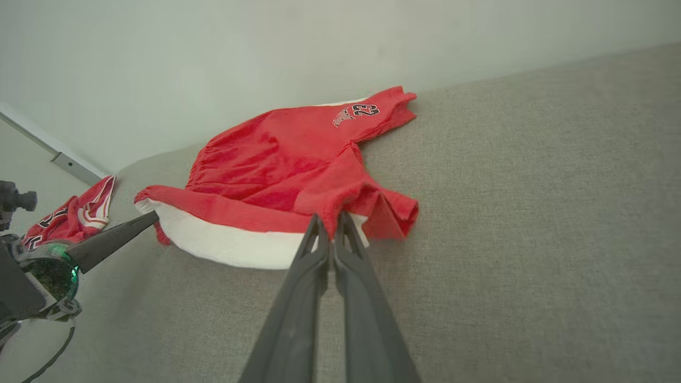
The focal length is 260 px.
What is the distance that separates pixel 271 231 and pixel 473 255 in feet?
0.463

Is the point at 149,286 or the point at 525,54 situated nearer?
the point at 149,286

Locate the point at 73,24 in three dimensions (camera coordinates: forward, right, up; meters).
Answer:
(0.477, -0.524, 0.326)

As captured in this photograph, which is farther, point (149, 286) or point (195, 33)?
point (195, 33)

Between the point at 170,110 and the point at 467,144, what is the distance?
0.659 meters

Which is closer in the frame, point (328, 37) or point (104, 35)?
point (328, 37)

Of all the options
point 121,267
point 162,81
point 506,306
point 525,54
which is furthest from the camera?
point 162,81

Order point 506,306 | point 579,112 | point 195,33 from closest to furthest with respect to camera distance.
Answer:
point 506,306
point 579,112
point 195,33

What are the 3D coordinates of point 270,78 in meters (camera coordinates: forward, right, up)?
(0.491, -0.130, 0.212)

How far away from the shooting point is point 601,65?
9.45 inches

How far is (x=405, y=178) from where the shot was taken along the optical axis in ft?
0.739

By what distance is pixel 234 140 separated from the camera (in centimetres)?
34.9

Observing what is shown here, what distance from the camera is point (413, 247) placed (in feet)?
0.605

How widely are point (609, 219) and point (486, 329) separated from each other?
0.103 meters

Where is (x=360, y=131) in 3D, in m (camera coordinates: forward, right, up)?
(0.276, 0.022, 0.062)

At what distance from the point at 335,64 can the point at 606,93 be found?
1.177 feet

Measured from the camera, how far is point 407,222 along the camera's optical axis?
189 mm

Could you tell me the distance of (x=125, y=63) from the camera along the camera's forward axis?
0.527m

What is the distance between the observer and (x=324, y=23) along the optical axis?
397 millimetres

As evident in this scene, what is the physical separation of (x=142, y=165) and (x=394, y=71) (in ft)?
1.664

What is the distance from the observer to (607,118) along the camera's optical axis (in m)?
0.195

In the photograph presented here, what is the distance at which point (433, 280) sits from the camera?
0.167 metres

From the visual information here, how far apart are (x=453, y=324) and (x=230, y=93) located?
56.2 cm
